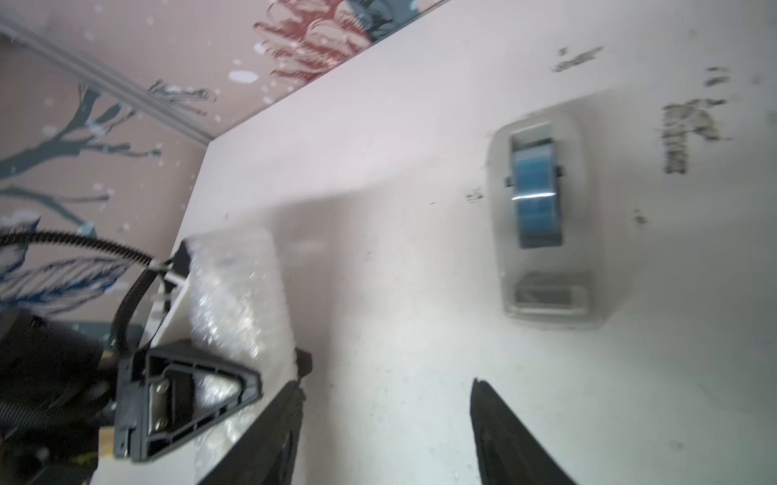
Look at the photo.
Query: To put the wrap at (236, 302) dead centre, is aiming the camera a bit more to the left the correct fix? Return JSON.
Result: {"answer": "yes"}
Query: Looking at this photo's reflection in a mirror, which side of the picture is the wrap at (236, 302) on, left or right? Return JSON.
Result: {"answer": "right"}
